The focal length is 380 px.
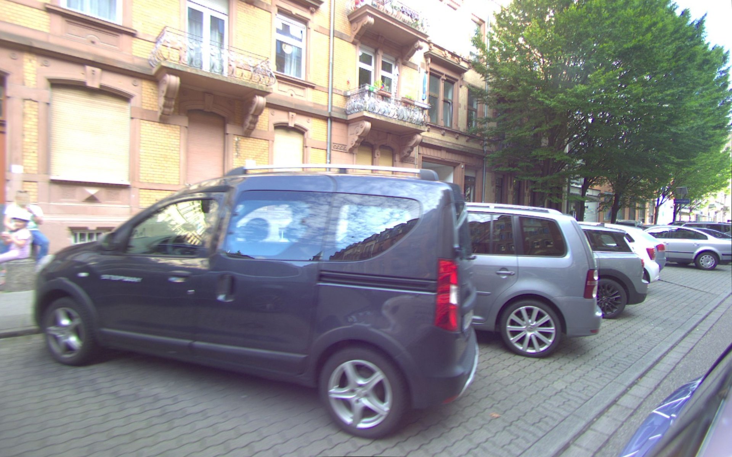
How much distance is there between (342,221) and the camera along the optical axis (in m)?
2.59

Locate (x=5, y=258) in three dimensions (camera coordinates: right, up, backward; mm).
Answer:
(-5343, -502, -5695)

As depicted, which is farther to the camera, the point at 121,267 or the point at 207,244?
the point at 121,267

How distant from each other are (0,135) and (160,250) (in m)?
8.22

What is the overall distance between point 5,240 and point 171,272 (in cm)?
474

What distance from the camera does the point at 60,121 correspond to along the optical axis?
895cm

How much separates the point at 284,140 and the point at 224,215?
10.2m

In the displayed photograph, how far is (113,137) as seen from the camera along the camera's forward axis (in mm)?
9635

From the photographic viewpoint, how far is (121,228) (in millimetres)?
3305

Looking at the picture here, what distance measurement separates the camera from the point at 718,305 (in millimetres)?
7030

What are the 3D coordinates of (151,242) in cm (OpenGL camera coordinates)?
(-189, -16, -342)

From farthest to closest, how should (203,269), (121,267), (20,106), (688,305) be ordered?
(20,106)
(688,305)
(121,267)
(203,269)

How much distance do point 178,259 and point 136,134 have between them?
8439mm

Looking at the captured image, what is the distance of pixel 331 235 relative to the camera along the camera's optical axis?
2.97 metres

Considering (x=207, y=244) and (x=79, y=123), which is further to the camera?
(x=79, y=123)

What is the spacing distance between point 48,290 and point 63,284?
0.23 meters

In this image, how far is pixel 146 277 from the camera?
10.1 ft

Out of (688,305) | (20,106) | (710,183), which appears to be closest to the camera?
(688,305)

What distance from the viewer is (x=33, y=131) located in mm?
8493

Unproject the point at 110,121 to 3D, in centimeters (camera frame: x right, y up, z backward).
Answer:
(-636, 251, -959)

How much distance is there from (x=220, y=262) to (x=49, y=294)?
76.1 inches

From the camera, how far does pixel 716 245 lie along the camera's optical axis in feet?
42.5

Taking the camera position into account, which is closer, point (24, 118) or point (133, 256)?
point (133, 256)
